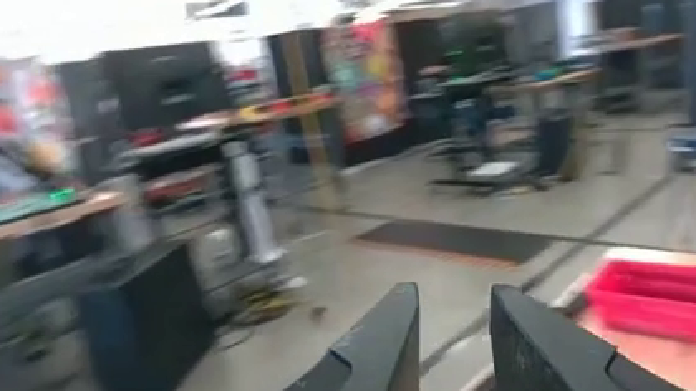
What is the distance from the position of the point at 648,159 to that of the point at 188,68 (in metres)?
3.724

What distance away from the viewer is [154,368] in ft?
7.558

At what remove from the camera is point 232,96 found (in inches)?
131.46

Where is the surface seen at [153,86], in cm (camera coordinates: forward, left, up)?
(302.7, 103.3, 58.0)

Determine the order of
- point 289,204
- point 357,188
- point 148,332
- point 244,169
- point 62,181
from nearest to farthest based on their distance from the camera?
point 148,332 < point 62,181 < point 244,169 < point 289,204 < point 357,188

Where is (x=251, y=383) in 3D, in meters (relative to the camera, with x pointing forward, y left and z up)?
(2.350, 0.413, -0.814)

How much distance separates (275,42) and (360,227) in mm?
1976

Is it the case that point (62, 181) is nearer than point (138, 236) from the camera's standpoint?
Yes

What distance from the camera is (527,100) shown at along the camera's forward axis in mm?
4829

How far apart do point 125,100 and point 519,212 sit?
2.605 m

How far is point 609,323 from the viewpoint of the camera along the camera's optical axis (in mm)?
664

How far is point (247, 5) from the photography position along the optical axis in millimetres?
5262

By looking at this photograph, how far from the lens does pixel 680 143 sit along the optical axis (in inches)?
41.02

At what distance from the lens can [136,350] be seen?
2227mm

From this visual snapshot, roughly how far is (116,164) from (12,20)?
1.948 metres

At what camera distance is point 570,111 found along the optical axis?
14.320 ft

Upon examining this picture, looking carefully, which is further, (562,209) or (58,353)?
(562,209)

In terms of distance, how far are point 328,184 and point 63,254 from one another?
273.2 cm

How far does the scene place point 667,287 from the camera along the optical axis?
0.684 m

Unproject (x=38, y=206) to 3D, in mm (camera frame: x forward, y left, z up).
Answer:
(2610, 1403, -52)

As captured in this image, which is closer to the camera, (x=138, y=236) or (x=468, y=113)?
(x=138, y=236)

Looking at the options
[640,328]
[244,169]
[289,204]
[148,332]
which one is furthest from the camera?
[289,204]

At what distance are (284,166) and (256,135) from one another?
4.692 ft
